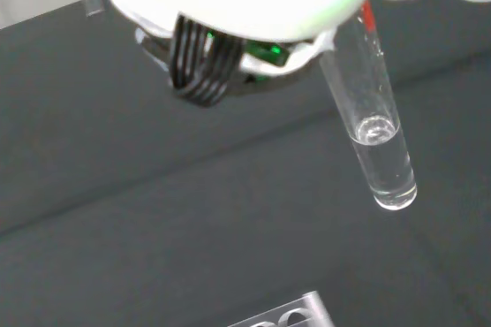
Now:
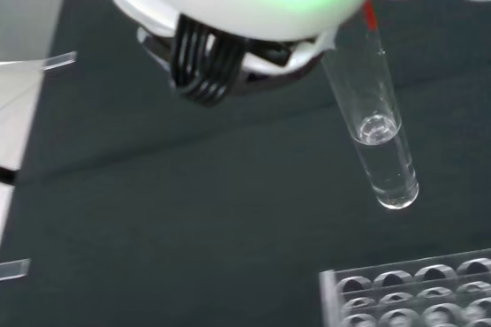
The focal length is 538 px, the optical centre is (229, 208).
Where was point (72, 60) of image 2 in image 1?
out of view
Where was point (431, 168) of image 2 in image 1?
[84, 290]
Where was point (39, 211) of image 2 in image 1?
out of view
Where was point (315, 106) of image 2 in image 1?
out of view
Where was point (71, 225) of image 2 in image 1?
out of view
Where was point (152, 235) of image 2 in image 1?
out of view
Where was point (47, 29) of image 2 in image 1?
out of view
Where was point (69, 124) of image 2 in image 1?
out of view
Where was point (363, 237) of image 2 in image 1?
out of view
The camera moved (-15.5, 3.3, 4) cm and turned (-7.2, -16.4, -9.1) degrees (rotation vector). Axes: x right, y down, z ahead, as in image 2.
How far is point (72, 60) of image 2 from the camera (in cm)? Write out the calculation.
Match in image 1: out of view, so can't triangulate
Estimated depth ≈ 67.8 cm
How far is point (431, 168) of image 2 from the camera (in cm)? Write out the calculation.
Match in image 1: (84, 290)
Lens distortion: small
Without the rotation = (84, 290) rotated by (7.2, 16.4, 9.1) degrees = (236, 209)
Disparity in x = 236 − 431 = -195 px
Pixels from centre = 236 − 229 = 7 px
Depth = (focal length × move right − pixels from centre × move ahead) / disparity = (538 × (-15.5) − 7 × 4) / (-195) = (-8339 − 28) / (-195) = -8367 / (-195) = 42.9 cm
